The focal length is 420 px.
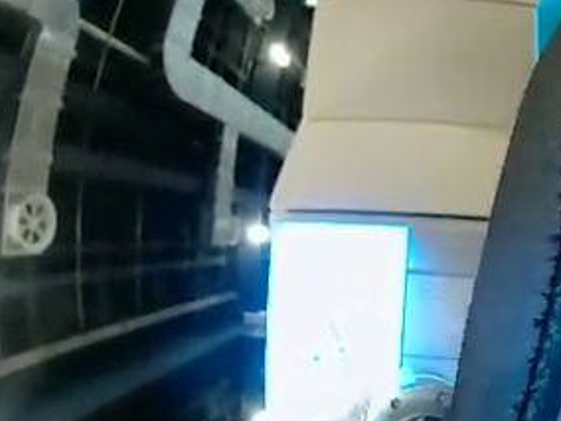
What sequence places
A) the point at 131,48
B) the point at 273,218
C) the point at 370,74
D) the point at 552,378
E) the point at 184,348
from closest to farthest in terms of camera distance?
the point at 552,378, the point at 273,218, the point at 370,74, the point at 131,48, the point at 184,348

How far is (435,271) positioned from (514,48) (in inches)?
53.63

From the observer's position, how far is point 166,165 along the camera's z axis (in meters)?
5.389

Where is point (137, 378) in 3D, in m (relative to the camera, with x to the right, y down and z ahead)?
(-2.045, 2.010, 5.003)

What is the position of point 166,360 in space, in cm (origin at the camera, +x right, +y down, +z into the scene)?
(-170.0, 192.8, 542.8)

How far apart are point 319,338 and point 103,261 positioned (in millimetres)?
3678

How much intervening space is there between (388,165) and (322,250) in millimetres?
556

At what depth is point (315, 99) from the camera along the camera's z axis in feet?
8.060

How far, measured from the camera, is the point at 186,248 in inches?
226.02

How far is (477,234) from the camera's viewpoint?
175.0cm

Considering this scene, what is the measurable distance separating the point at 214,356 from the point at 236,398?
95.0 cm

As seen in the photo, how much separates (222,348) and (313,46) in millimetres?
5037

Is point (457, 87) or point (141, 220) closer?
point (457, 87)

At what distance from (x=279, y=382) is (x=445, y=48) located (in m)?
1.983

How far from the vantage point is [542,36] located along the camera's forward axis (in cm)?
59.4

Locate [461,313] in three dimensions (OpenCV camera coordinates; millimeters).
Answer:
(845, 485, 1787)

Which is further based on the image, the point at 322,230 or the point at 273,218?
the point at 273,218

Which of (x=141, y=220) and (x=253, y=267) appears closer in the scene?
(x=141, y=220)

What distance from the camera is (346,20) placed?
7.720 feet

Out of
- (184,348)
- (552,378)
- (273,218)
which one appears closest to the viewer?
(552,378)

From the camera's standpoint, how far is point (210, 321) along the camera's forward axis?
6.128 meters

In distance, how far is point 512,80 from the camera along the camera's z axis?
6.485 feet

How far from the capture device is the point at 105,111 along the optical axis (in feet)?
14.954
